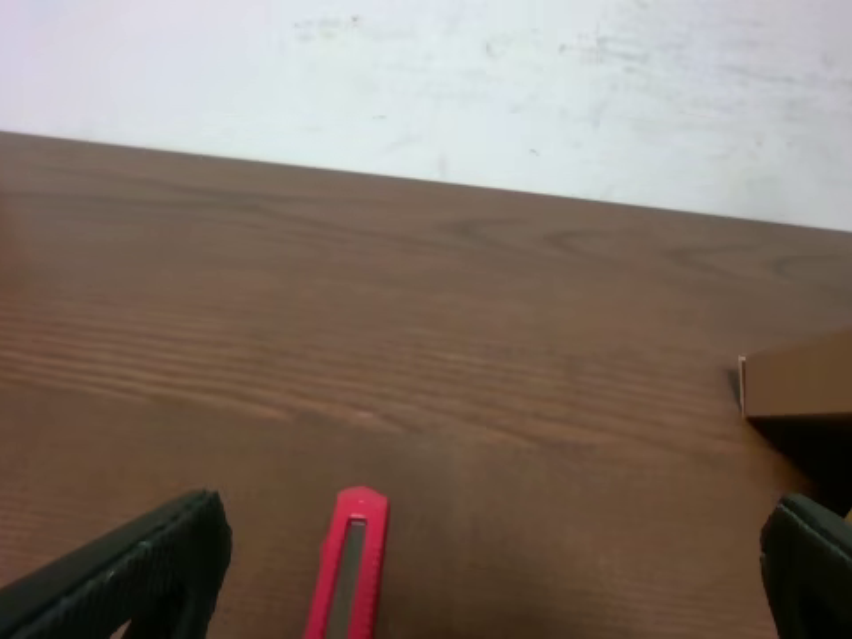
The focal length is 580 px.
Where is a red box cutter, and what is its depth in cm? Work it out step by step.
Pixel: (338, 588)
Opposite edges: (321, 560), (380, 572)
Apparent size = √((380 − 321)² + (572 − 560)²) = 60 px
Physical size ≈ 2.6 cm
Distance = focal length × physical size ÷ apparent size = 580 × 2.6 ÷ 60 = 25.1 cm
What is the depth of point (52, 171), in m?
0.530
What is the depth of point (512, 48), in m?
0.507
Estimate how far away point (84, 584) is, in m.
0.065
